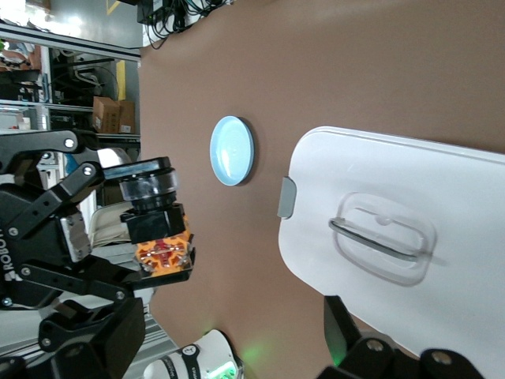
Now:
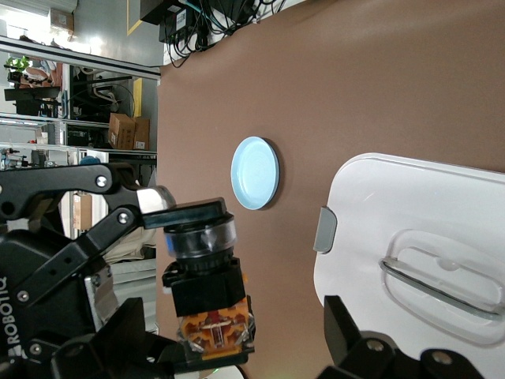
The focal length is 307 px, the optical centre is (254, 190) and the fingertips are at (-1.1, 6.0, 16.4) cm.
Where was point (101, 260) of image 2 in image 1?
[74, 208]
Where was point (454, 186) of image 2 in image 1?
[389, 153]
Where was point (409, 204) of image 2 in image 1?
[354, 171]
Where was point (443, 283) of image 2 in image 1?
[379, 237]
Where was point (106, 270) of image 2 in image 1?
[79, 215]
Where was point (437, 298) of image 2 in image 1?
[374, 249]
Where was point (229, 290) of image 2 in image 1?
[170, 224]
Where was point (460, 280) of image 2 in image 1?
[391, 232]
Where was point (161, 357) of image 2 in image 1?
[124, 279]
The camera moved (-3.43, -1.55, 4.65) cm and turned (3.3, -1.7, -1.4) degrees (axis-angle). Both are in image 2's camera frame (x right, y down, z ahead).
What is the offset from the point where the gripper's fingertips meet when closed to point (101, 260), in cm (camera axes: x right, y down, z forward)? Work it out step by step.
Match in image 1: (74, 208)
Lens distortion: small
Corrected for the turn = (74, 208) rotated by (-3.3, 1.7, 1.4) degrees = (85, 221)
Shift in y = 221 − 260 = -39 px
Pixels from centre = 221 − 190 = 31 px
Depth = (focal length × move down − pixels from centre × move ahead) ÷ shift = (307 × (-1.55) − 31 × 4.65) ÷ (-39) = (-475.85 − 144.15) ÷ (-39) = -620 ÷ (-39) = 15.9 cm
Right of the camera = (x − centre x) × depth ÷ focal length = (101 − 254) × 15.9 ÷ 307 = -7.9 cm
Down from the camera = (y − centre y) × depth ÷ focal length = (260 − 190) × 15.9 ÷ 307 = 3.6 cm
From the fingertips = (right, down, depth) − fingertips = (-7.9, 3.6, 15.9) − (-1.1, 6.0, 16.4) = (-6.8, -2.4, -0.5) cm
Between the fingers? no
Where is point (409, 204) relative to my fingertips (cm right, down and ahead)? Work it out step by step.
Match in image 1: (354, 171)
Lens distortion: small
Corrected for the turn = (354, 171) rotated by (-3.3, 1.7, 1.4) degrees = (364, 191)
Shift in x = 364 − 409 = -45 px
Pixels from centre = 364 − 254 = 110 px
Depth = (focal length × move right − pixels from centre × move ahead) ÷ shift = (307 × (-3.43) − 110 × 4.65) ÷ (-45) = (-1053.01 − 511.5) ÷ (-45) = -1564.51 ÷ (-45) = 34.8 cm
Right of the camera ≈ 17.9 cm
Down from the camera ≈ 1.6 cm
From the fingertips = (right, down, depth) − fingertips = (17.9, 1.6, 34.8) − (-1.1, 6.0, 16.4) = (19.0, -4.4, 18.4) cm
Between the fingers? no
